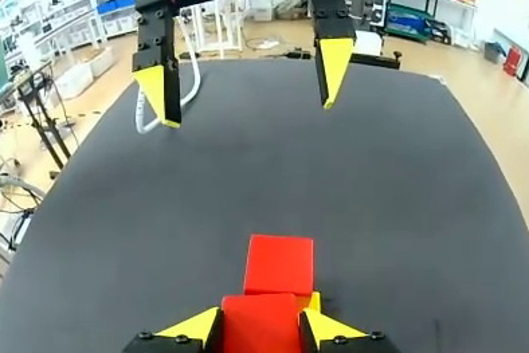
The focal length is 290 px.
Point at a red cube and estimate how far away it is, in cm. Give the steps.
Location: (279, 266)
Opposite edges: (247, 265), (313, 265)
Span in the image = 313 - 247 = 66 px
Actual span ≈ 2.9 cm
Distance = focal length * actual span / span in the image = 290 * 2.9 / 66 = 12.7 cm
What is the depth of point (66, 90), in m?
2.073
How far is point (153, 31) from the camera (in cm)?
14.0
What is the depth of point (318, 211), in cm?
29.4
